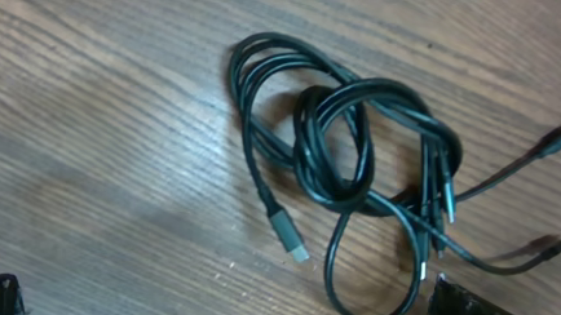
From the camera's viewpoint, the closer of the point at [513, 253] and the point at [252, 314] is the point at [252, 314].
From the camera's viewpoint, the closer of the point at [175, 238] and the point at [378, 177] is the point at [175, 238].
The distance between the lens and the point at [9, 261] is 20.8 centimeters.
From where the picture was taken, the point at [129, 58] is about 22.7 centimeters away.
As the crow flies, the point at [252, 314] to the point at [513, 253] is 19.6 centimeters.
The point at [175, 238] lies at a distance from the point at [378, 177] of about 13.5 centimeters.
